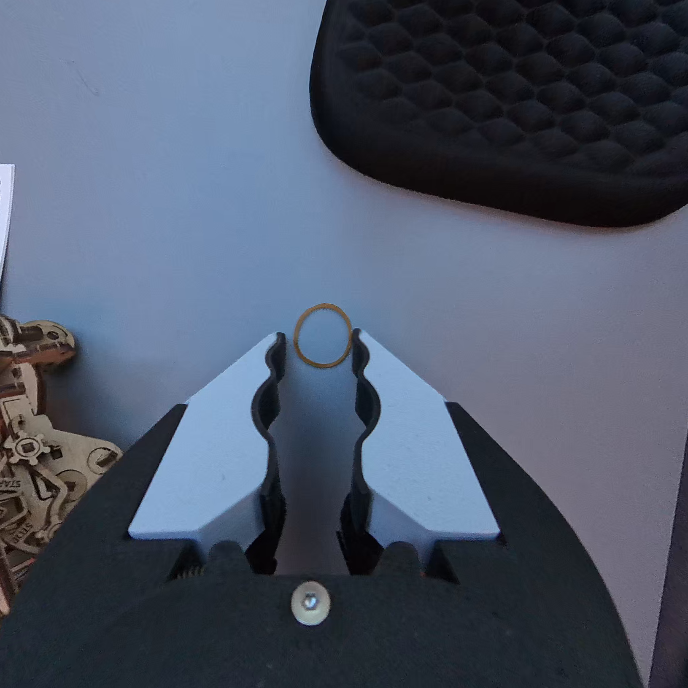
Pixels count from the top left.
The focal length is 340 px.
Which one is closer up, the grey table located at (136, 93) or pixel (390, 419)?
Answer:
Closer: pixel (390, 419)
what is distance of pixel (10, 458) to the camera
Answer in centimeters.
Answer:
10 centimeters from the camera.
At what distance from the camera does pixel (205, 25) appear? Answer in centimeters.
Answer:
Maybe 18 centimeters.
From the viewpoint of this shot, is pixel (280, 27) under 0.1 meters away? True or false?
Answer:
false
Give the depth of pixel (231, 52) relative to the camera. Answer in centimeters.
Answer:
17 centimeters from the camera.
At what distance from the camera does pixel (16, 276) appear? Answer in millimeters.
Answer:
It's roughly 153 millimeters from the lens.
